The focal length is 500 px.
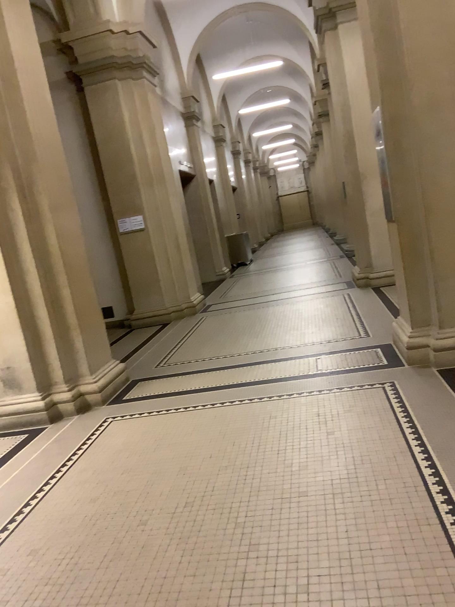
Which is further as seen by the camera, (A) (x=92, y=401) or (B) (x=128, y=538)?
(A) (x=92, y=401)

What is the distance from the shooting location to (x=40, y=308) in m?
4.50

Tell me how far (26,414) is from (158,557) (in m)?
2.68

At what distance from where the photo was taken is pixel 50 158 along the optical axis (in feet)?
14.9

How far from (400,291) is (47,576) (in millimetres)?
3294

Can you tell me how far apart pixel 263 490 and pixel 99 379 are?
2498 mm

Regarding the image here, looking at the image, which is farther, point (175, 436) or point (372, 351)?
point (372, 351)

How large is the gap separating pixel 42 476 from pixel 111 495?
704mm

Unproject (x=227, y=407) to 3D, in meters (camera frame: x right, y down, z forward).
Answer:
(0.01, 0.88, 4.01)

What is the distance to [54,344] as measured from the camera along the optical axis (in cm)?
460

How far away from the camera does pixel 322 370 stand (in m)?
4.45

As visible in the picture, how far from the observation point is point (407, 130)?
12.5 feet

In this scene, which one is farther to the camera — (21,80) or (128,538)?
(21,80)

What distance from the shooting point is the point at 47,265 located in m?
4.56

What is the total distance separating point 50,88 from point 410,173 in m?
3.30

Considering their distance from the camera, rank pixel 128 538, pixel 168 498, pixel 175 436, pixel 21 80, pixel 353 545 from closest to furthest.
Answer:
pixel 353 545 → pixel 128 538 → pixel 168 498 → pixel 175 436 → pixel 21 80

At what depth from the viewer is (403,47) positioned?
380 cm

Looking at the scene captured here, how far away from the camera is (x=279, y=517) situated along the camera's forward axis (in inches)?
94.9

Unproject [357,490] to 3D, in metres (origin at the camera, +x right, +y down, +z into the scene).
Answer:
(0.66, 0.97, 2.51)

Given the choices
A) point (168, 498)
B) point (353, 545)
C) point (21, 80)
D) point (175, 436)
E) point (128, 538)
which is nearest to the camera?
point (353, 545)

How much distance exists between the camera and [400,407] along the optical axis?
3361 millimetres

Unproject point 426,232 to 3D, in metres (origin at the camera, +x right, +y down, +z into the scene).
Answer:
(1.56, -0.50, 3.91)

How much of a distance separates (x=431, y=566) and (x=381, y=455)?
889mm
